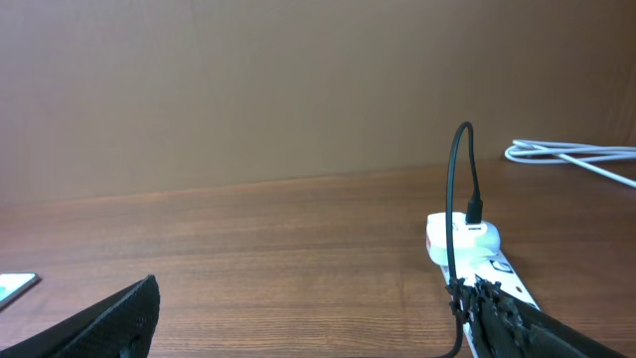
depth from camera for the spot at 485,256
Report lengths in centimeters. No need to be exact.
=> Around 33 cm.
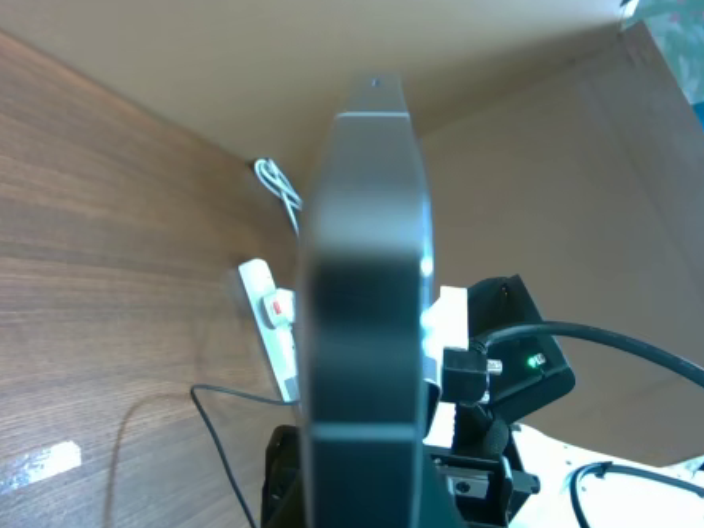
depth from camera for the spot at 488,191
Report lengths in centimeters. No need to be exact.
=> Around 104 cm.
